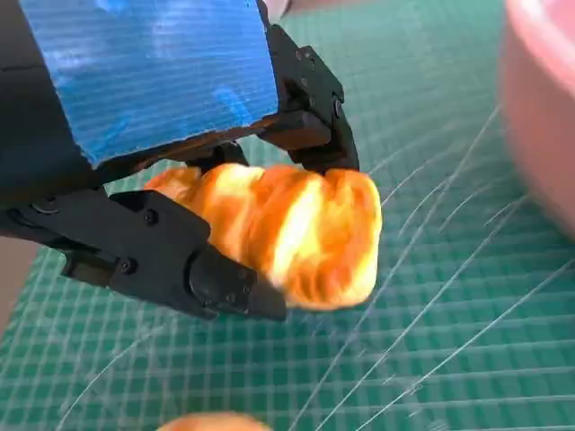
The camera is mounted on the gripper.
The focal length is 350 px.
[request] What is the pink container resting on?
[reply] The green mat
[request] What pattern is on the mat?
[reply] Grid lines
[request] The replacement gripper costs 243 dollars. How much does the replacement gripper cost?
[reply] 243 dollars
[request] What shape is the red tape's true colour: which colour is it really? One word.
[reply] Blue
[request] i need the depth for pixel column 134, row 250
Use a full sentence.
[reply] From the lens, pixel column 134, row 250 is about 7.9 centimetres away.
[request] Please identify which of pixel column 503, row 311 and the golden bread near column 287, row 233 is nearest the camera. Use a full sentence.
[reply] Looking at pixel column 503, row 311 and the golden bread near column 287, row 233, what sits nearer the lens is the golden bread near column 287, row 233.
